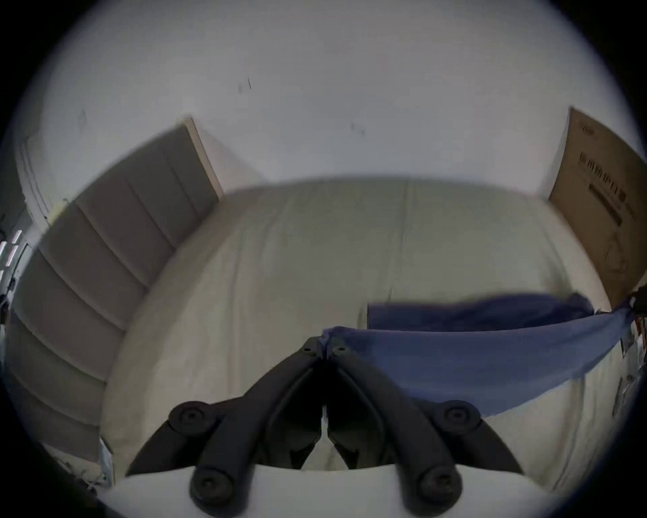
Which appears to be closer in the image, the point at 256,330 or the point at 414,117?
the point at 256,330

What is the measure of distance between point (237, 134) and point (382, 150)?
0.498m

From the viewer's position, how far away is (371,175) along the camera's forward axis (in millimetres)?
537

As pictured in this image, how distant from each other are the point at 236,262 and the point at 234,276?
1.57 inches

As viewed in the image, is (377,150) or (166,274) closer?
(166,274)

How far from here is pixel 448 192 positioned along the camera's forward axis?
0.432 metres

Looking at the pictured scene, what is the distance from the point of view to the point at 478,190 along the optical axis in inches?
16.75

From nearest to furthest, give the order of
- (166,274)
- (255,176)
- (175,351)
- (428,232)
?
(175,351), (428,232), (166,274), (255,176)

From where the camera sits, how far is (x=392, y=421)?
43 mm

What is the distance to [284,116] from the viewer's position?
1.580 feet

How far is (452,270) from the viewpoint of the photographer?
27.6cm

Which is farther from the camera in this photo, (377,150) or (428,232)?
(377,150)

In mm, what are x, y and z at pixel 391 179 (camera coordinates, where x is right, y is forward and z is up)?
(196, 499, 232)

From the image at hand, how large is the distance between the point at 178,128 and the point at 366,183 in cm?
68.9

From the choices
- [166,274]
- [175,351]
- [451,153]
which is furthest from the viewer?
[451,153]

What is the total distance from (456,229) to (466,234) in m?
0.026

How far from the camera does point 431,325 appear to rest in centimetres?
21.5

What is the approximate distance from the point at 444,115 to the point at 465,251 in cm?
44.2

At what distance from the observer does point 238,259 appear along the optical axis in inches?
14.68

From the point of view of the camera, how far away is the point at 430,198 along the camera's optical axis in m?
0.417

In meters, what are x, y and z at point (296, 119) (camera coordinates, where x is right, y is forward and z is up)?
(-0.085, 0.488, 0.435)

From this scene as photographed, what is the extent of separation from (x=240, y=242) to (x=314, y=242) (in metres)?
0.180

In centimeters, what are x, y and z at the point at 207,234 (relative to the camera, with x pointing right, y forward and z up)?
(-32.0, 46.4, 6.9)
